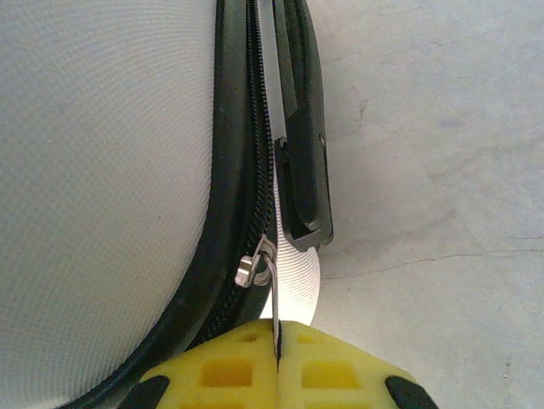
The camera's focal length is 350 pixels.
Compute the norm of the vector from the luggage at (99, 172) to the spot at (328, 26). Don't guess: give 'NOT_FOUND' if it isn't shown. Roughly 25.0 centimetres.
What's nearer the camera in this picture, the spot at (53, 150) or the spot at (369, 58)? The spot at (53, 150).
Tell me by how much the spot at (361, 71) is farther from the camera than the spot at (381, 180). Roughly 3.8 centimetres.
